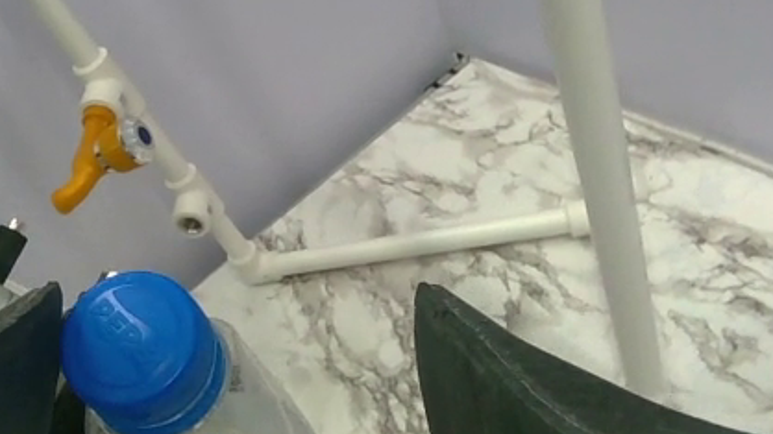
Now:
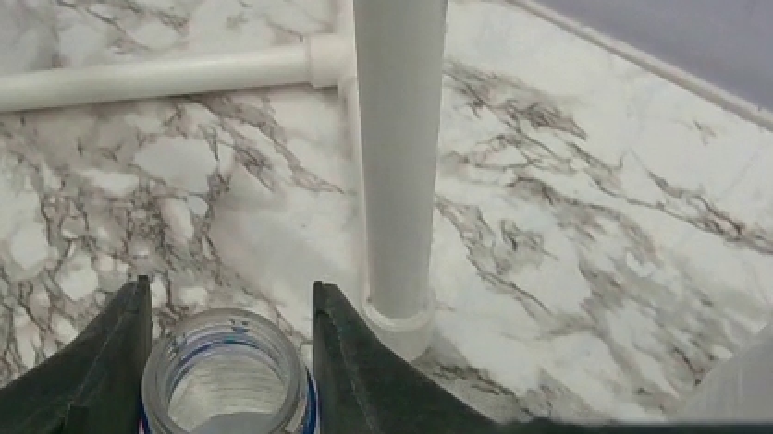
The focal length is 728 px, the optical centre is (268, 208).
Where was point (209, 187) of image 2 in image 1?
[506, 311]
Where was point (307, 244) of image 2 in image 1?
[578, 348]
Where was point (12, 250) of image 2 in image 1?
[379, 356]
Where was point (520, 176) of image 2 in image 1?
[737, 295]
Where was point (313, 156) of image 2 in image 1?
[577, 286]
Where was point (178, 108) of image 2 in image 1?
[477, 255]
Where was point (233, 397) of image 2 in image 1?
hidden
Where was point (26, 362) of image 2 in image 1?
[400, 428]
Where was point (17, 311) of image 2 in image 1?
[389, 396]
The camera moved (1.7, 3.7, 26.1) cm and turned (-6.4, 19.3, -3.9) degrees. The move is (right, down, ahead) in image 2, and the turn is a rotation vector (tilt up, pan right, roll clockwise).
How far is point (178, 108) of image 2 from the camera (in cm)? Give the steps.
In image 1: (477, 255)
Lens distortion: small
With the camera's turn undone = (477, 255) rotated by (6.4, -19.3, 3.9) degrees = (225, 178)
Shift in y = 178 - 108 = 70 px
Pixels from centre = 178 - 208 = -30 px
Depth = (focal length × move down - pixels from centre × move ahead) / shift = (728 × 3.7 - (-30) × 26.1) / 70 = (2693.6 - (-783)) / 70 = 3476.6 / 70 = 49.7 cm
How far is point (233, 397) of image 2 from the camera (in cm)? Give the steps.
In image 1: hidden, so can't triangulate
Depth by eye ≈ 14.2 cm
